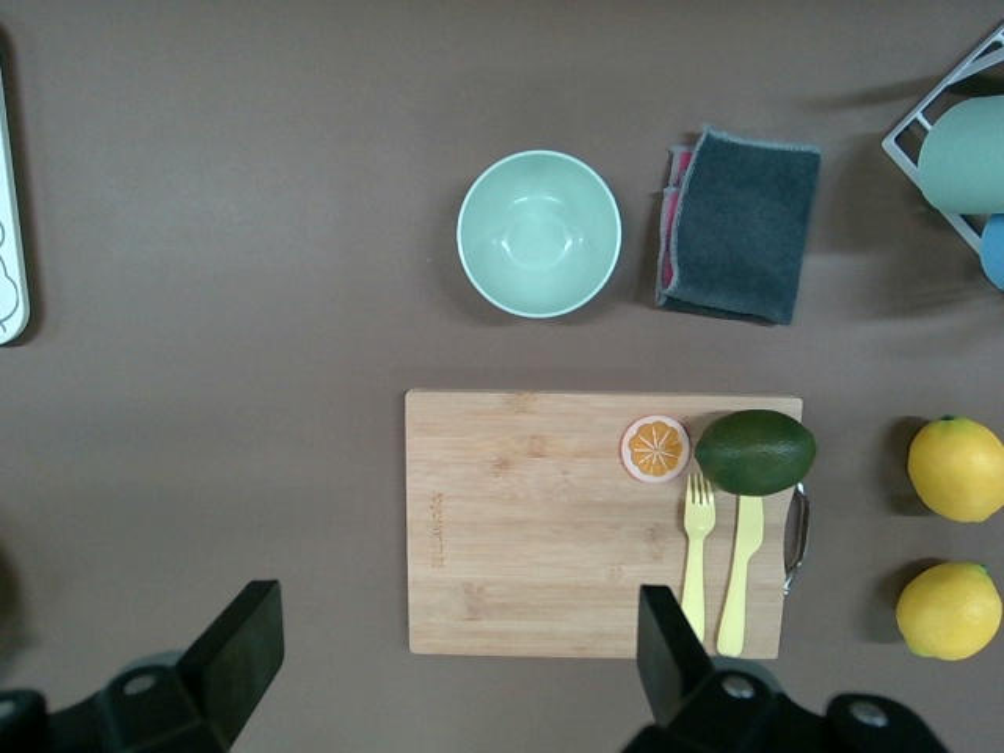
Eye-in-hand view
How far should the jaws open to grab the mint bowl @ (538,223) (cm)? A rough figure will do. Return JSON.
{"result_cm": 12}

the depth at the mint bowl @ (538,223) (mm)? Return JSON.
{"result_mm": 480}

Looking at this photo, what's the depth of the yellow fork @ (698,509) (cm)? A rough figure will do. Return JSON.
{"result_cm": 51}

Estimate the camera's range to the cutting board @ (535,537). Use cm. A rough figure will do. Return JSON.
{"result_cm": 52}

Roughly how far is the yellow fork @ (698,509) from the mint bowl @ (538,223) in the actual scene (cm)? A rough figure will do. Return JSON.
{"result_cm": 27}

